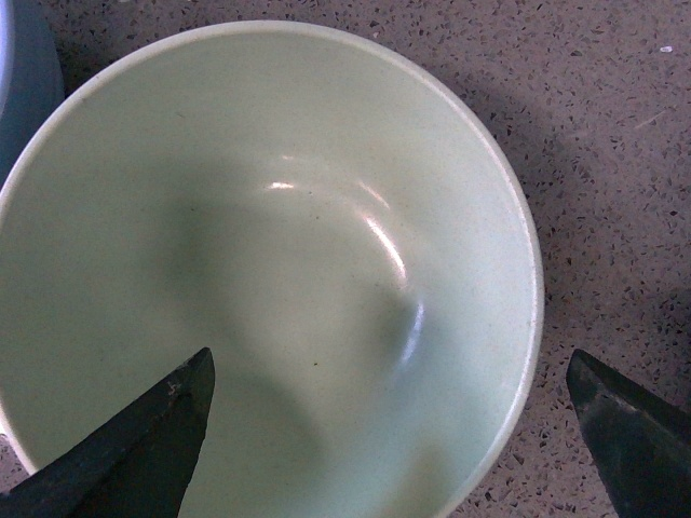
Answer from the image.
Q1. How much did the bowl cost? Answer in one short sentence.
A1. I can't tell the bowl's price from the photo.

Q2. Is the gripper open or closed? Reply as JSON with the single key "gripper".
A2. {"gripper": "open"}

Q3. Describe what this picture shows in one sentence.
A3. An empty, pale green bowl sits on a speckled grey-brown surface between two dark gripper fingers, with part of a blue object at the upper left.

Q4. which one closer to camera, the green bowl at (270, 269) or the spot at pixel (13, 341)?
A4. the spot at pixel (13, 341)

